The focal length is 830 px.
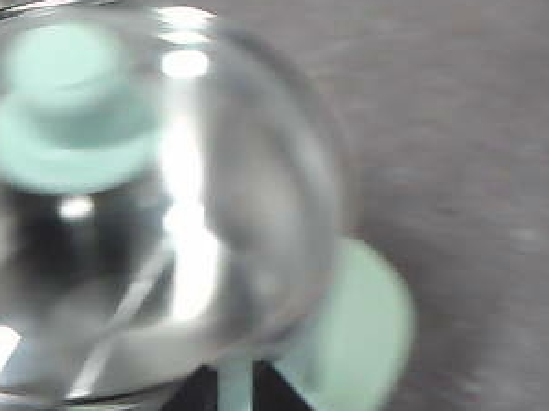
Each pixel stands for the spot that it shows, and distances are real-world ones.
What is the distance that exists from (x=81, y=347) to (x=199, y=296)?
0.047 meters

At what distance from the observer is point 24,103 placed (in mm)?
208

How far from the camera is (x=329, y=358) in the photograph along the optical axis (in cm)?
30.8

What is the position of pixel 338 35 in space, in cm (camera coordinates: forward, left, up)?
(52.3, -4.0, 10.7)

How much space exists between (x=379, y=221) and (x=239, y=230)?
162 millimetres

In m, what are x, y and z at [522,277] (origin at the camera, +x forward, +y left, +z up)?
(0.407, -0.119, -0.035)

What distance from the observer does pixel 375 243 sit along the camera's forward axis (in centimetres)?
41.4

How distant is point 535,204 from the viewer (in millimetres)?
440

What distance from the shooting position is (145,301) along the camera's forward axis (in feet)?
1.024

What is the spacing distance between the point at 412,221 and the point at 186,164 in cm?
18.7

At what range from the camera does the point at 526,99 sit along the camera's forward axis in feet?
1.616

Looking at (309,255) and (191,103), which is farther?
(191,103)

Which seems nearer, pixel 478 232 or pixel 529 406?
pixel 529 406

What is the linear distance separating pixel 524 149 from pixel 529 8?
5.34 inches

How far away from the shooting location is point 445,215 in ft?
1.409

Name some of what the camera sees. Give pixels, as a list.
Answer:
- lid [72, 206]

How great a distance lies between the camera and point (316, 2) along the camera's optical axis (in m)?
0.544

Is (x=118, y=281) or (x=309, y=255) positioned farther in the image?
(x=118, y=281)
